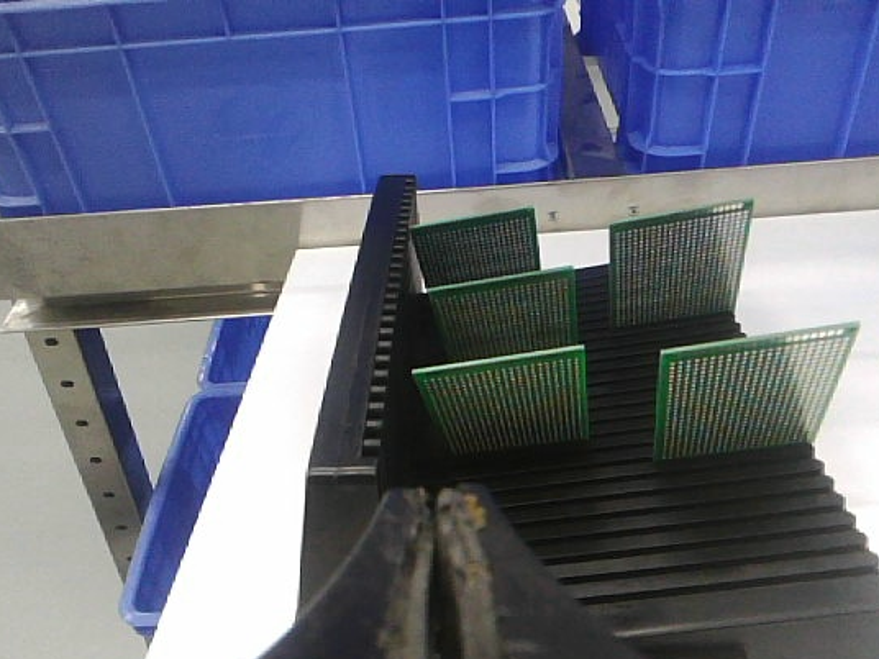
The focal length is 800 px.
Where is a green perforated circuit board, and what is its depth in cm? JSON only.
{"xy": [742, 394], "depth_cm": 28.4}
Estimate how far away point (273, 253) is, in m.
0.61
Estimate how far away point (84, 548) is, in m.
1.42
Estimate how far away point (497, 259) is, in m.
0.40
